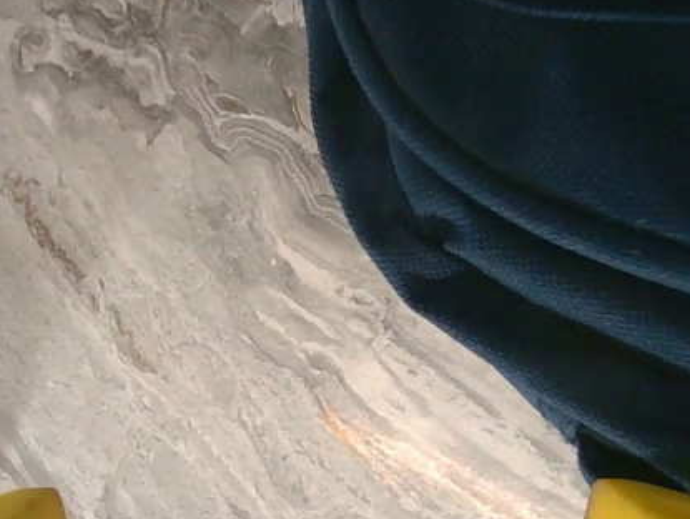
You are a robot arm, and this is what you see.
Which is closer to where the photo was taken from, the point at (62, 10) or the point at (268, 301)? the point at (268, 301)
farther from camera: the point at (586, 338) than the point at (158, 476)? no
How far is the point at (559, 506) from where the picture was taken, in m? about 0.178 m
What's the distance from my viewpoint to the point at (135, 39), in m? about 0.249 m
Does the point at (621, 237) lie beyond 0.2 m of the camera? no
